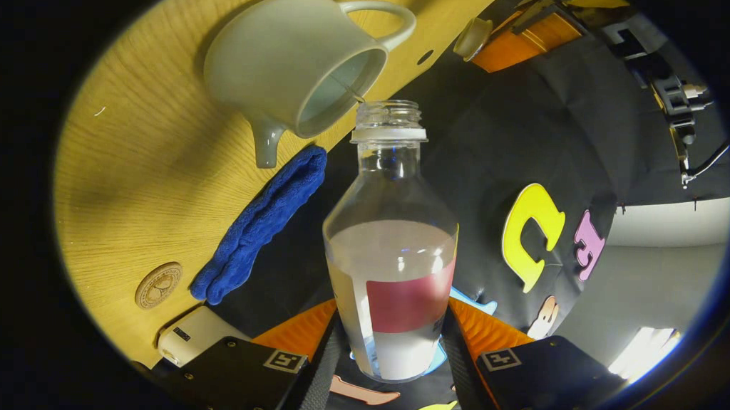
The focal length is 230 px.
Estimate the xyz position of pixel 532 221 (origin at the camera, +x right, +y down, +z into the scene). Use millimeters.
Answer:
(479, 59, 524)

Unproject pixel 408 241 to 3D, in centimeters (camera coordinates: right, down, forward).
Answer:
(1.5, 1.5, 7.7)

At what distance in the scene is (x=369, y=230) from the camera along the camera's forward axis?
8.1 centimetres

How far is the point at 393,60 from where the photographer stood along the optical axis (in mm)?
317

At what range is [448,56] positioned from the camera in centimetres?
44.3

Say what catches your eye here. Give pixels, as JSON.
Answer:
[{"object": "clear water bottle", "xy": [390, 250]}, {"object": "lid", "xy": [470, 38]}, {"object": "pale open teapot", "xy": [276, 66]}, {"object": "round wooden coaster", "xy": [157, 285]}, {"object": "white box", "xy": [194, 332]}, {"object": "folded blue cloth", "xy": [257, 222]}]

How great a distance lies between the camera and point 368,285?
3.12 inches

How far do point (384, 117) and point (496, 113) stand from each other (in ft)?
1.924

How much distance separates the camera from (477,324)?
0.292 ft

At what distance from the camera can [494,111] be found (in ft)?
1.604

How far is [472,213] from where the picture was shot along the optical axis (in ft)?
1.631

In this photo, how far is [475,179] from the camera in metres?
0.505

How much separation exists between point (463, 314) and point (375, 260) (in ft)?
0.236

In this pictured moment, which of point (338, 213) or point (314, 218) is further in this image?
point (314, 218)

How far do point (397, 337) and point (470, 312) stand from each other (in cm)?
4.5

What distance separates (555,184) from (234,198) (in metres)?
0.841

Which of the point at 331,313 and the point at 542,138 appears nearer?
the point at 331,313

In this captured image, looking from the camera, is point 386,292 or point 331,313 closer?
point 386,292
